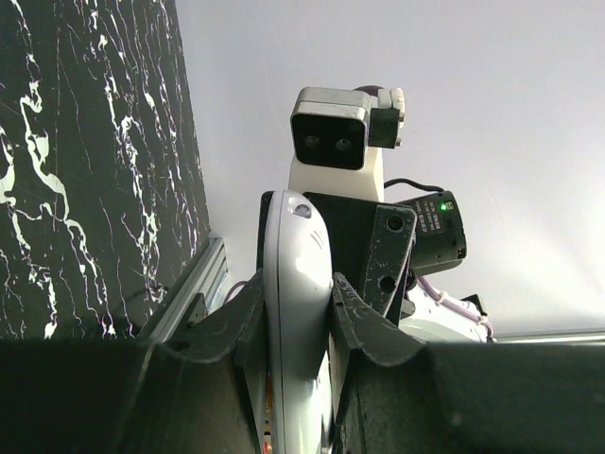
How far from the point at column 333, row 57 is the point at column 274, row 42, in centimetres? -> 10.8 cm
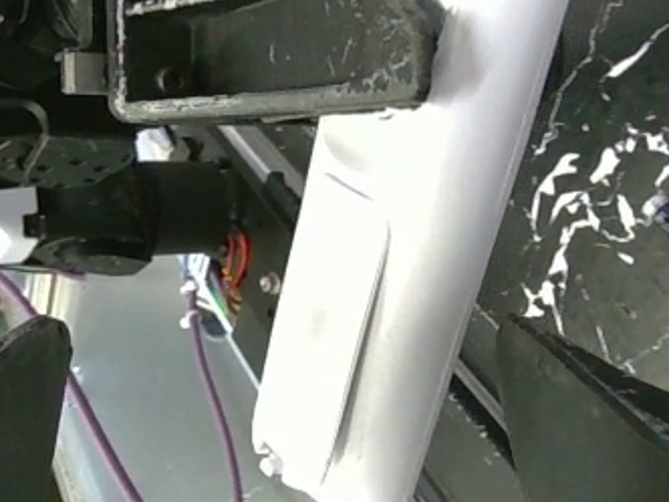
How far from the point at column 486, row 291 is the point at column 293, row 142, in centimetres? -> 18.3 cm
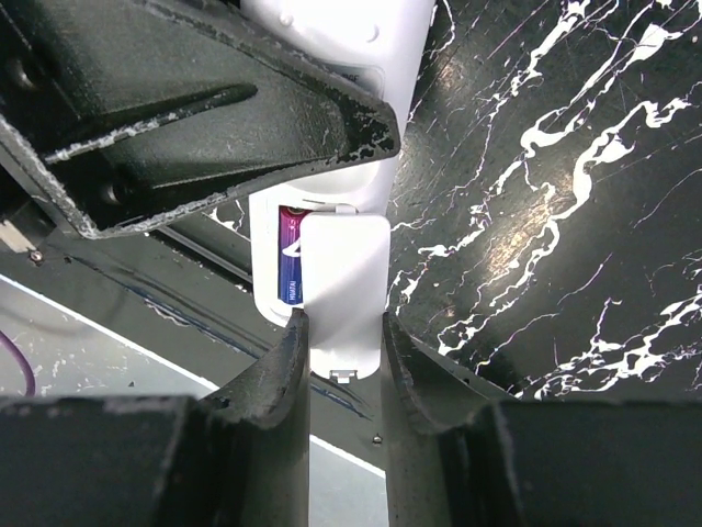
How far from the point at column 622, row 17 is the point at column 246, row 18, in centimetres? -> 24.1 cm
